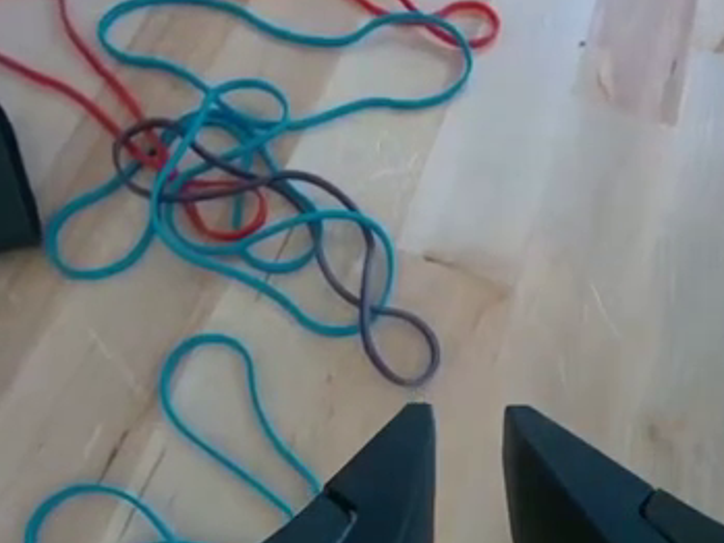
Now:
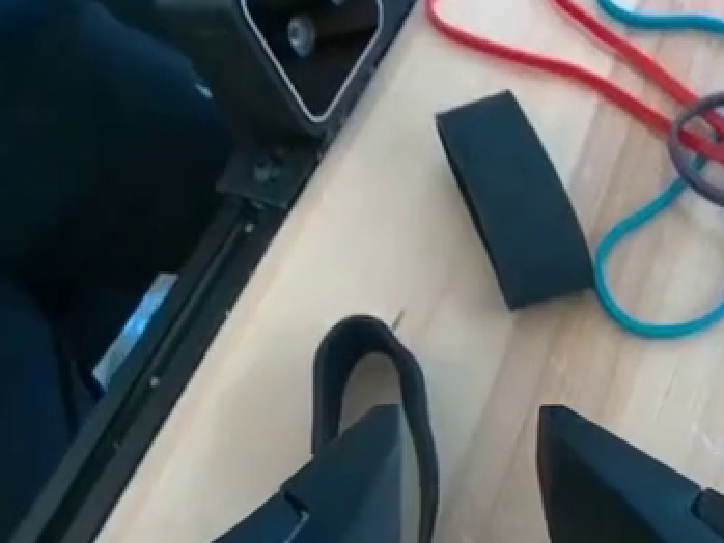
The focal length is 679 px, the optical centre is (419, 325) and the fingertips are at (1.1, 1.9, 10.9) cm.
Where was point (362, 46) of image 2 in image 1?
out of view
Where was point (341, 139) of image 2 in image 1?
out of view
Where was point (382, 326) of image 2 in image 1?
out of view
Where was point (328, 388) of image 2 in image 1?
out of view
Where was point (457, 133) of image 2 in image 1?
out of view
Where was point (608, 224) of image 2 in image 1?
[67, 201]
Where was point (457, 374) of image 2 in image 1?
out of view
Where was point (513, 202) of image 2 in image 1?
out of view
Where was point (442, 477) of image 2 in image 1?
out of view
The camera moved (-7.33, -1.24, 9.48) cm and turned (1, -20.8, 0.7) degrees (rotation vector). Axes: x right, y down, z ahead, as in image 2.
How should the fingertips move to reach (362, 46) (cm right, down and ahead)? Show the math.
Same point in image 1: out of view, so can't triangulate
Estimated depth ≈ 17.9 cm
Right of the camera = (x - centre x) × depth / focal length = (362 - 419) × 17.9 / 679 = -1.5 cm
Down from the camera = (y - centre y) × depth / focal length = (46 - 325) × 17.9 / 679 = -7.4 cm
Offset = (right, down, depth) - fingertips = (-1.5, -7.4, 17.9) - (1.1, 1.9, 10.9) = (-2.6, -9.3, 7.0) cm
Is that point where the fingertips would close? no
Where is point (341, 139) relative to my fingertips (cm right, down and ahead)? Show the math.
Same point in image 1: out of view, so can't triangulate
Estimated depth ≈ 18.6 cm
Right of the camera = (x - centre x) × depth / focal length = (341 - 419) × 18.6 / 679 = -2.1 cm
Down from the camera = (y - centre y) × depth / focal length = (139 - 325) × 18.6 / 679 = -5.1 cm
Offset = (right, down, depth) - fingertips = (-2.1, -5.1, 18.6) - (1.1, 1.9, 10.9) = (-3.2, -7.0, 7.7) cm
Is that point where the fingertips would close? no
